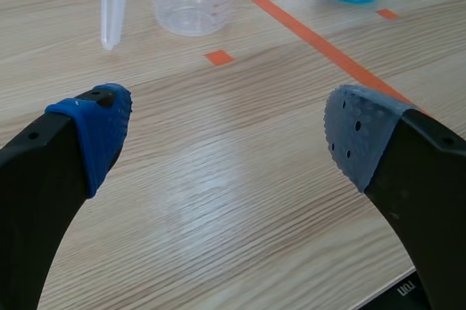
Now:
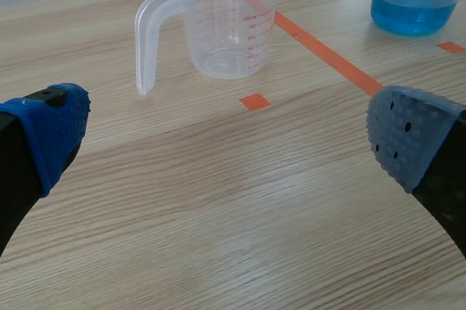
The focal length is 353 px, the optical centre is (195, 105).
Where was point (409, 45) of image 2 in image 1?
[352, 11]
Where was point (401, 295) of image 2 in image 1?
[354, 213]
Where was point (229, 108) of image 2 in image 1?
[195, 63]
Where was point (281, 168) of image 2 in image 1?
[248, 116]
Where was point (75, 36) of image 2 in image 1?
out of view
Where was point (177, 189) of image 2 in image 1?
[152, 136]
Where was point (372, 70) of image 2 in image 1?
[322, 32]
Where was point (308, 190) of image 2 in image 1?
[273, 133]
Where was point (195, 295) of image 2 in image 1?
[181, 226]
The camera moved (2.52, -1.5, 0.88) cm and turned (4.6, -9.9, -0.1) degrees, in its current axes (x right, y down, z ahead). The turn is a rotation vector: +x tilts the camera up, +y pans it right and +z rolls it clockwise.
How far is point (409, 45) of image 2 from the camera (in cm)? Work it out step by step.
Match in image 1: (352, 11)
Lens distortion: small
Corrected for the turn = (352, 11) rotated by (-4.6, 9.9, 0.1) degrees = (428, 33)
Shift in x = 428 − 409 = 19 px
Pixels from centre = 428 − 195 = 233 px
Depth = (focal length × move right − pixels from centre × move ahead) ÷ shift = (353 × 2.52 − 233 × 0.88) ÷ 19 = (889.56 − 205.04) ÷ 19 = 684.52 ÷ 19 = 36.0 cm
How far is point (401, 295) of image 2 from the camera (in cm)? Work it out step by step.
Match in image 1: (354, 213)
Lens distortion: small
Corrected for the turn = (354, 213) rotated by (-4.6, 9.9, 0.1) degrees = (441, 258)
Shift in x = 441 − 401 = 40 px
Pixels from centre = 441 − 195 = 246 px
Depth = (focal length × move right − pixels from centre × move ahead) ÷ shift = (353 × 2.52 − 246 × 0.88) ÷ 40 = (889.56 − 216.48) ÷ 40 = 673.08 ÷ 40 = 16.8 cm
